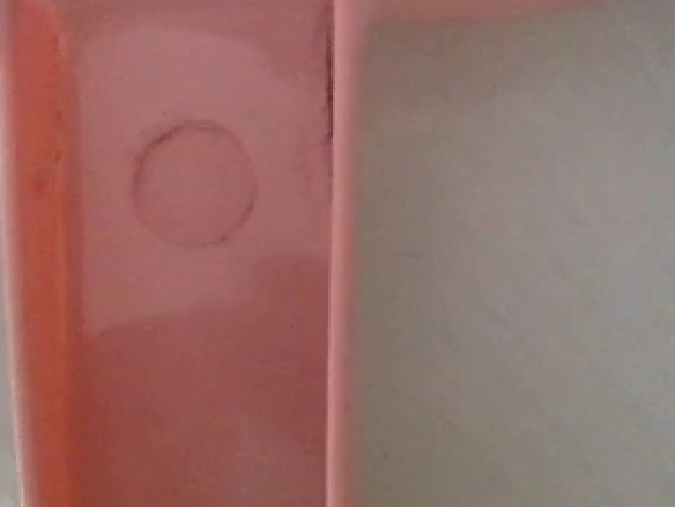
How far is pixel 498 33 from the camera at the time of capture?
0.10m

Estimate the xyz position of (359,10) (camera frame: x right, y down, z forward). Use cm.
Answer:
(0.1, -1.7, 6.5)

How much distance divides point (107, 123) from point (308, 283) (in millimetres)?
21

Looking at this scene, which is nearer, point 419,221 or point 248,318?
point 248,318

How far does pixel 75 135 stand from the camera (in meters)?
0.07

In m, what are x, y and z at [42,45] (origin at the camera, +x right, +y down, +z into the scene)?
(-0.023, -0.016, 0.069)

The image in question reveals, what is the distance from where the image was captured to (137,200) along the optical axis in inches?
2.85

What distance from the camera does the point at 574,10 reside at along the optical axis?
0.10 meters

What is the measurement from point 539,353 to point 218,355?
4.2 centimetres

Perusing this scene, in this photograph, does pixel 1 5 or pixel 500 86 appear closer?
pixel 1 5

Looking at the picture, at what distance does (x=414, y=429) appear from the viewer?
0.10 meters

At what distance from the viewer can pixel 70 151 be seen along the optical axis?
7.2 cm

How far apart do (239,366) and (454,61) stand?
44 millimetres

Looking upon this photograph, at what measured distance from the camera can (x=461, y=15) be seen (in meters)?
0.10

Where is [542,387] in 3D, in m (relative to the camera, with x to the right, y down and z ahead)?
(0.022, 0.015, 0.101)

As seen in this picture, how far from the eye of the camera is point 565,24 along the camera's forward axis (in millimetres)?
100

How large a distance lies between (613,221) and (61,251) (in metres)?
0.06

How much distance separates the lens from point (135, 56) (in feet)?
0.24

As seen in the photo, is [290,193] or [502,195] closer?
[290,193]
